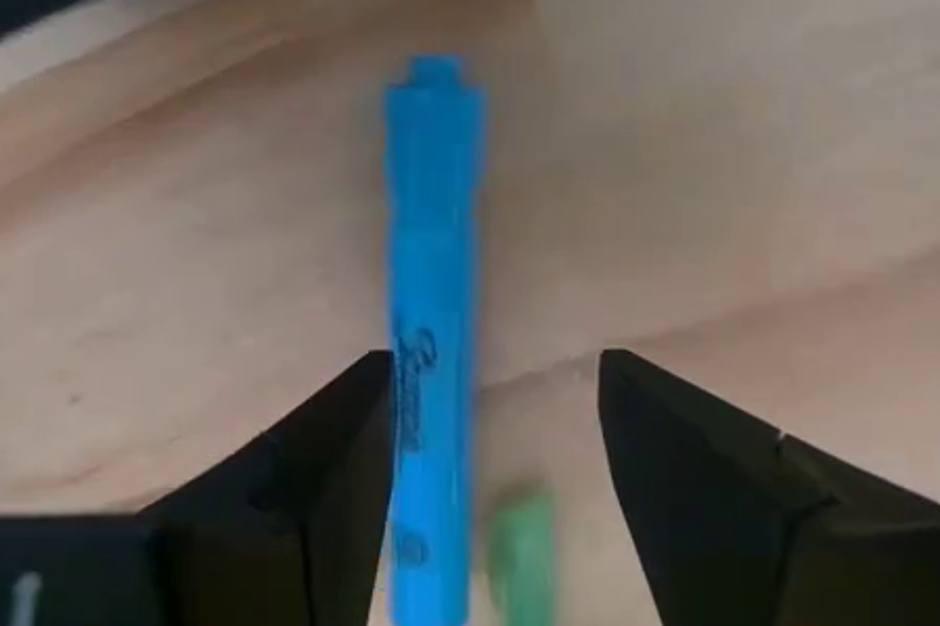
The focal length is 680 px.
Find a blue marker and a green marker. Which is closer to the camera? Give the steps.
Blue marker: at (434, 338), depth ~ 12.7 cm
Green marker: at (518, 560), depth ~ 15.6 cm
Comparison: 12.7 < 15.6
Closer to the camera: blue marker
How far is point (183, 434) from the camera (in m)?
0.156
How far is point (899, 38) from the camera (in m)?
0.120
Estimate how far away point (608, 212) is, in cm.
13.3
